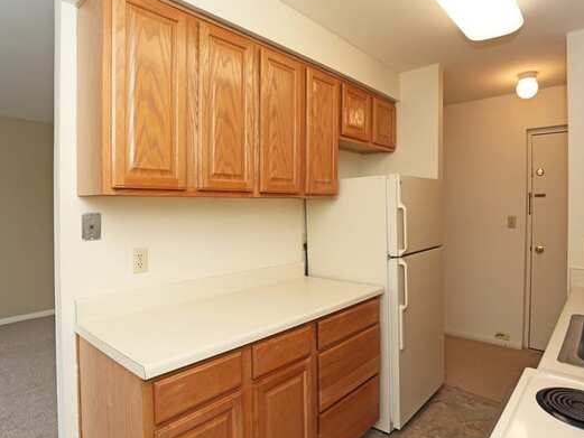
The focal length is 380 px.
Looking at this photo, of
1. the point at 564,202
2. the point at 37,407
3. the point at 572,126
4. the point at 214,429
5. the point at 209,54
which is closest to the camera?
the point at 214,429

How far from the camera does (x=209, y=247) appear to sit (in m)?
2.09

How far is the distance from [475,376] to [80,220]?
115 inches

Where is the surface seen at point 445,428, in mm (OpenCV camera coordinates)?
(930, 1267, 2273)

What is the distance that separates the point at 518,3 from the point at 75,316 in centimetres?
264

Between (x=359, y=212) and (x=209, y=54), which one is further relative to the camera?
(x=359, y=212)

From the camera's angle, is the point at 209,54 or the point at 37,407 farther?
the point at 37,407

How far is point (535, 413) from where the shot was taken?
0.89 m

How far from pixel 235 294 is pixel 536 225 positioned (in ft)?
9.37

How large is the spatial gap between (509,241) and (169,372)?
335cm

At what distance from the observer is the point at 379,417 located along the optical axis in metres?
2.25

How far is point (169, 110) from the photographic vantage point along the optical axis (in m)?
1.57

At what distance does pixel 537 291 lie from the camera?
338 centimetres

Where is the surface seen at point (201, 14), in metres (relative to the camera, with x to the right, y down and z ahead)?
(-0.40, -0.90, 1.69)

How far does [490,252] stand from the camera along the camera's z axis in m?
3.62

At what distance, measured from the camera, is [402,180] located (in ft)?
7.19

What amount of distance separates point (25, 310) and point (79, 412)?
3.89m

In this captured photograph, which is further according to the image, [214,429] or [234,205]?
[234,205]

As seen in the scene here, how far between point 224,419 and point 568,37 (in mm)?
2817

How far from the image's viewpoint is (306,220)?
2.63 m

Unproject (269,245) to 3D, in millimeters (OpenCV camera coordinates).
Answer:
(-139, 170, 2424)

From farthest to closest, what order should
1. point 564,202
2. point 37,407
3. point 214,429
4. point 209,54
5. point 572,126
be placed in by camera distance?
1. point 564,202
2. point 37,407
3. point 572,126
4. point 209,54
5. point 214,429

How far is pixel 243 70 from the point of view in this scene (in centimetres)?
185
